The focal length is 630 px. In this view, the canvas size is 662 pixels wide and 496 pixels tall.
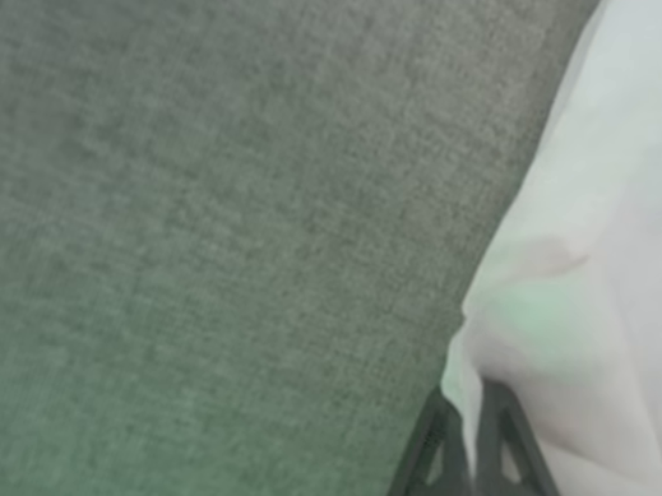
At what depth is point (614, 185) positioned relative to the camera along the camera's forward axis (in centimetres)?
9.2

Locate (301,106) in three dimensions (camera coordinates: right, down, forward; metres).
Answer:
(-0.004, -0.020, 0.093)

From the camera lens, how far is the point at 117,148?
0.09 meters

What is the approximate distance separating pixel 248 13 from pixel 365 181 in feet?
0.09

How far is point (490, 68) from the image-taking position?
94 millimetres

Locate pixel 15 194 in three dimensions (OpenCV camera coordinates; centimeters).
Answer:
(-3.9, -0.7, 9.1)

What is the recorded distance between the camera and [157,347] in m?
0.10

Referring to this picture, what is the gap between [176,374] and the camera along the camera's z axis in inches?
3.78

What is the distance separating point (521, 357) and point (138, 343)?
0.179ft

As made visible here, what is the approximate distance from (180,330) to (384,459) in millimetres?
37

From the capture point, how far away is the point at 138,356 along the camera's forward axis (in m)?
0.10

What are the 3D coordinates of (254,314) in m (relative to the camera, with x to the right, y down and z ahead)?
(-0.011, 0.010, 0.095)

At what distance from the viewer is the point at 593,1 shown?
0.312ft

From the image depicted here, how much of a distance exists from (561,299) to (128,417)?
6.6cm

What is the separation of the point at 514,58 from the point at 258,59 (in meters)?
0.04

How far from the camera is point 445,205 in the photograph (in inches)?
3.78

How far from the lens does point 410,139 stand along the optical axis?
0.09 metres
